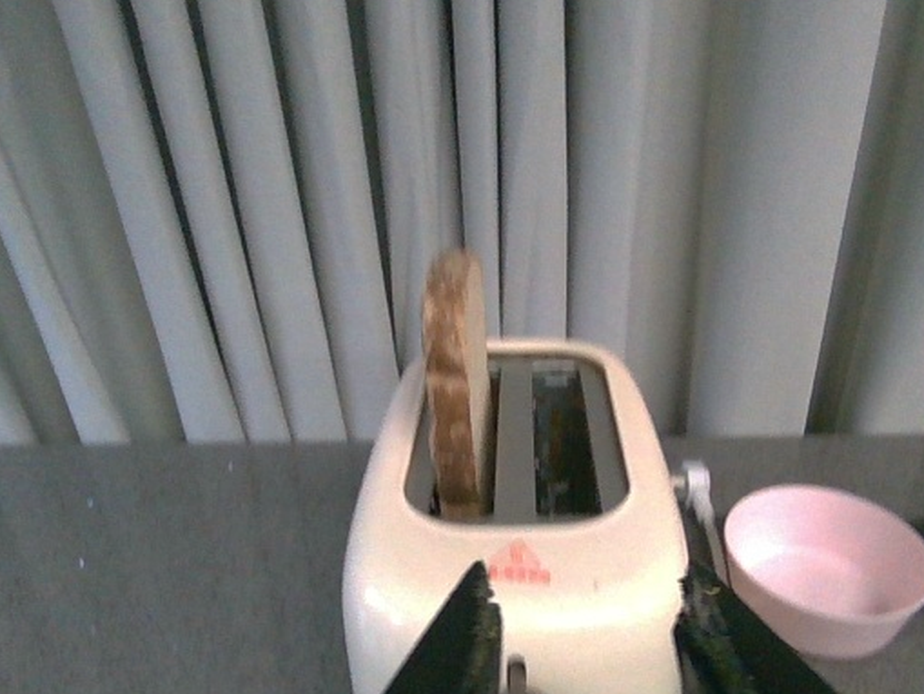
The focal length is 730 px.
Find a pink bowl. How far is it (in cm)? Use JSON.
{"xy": [828, 567], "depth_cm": 46.7}
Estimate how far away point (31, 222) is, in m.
0.510
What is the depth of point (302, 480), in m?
0.563
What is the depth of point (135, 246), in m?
0.520
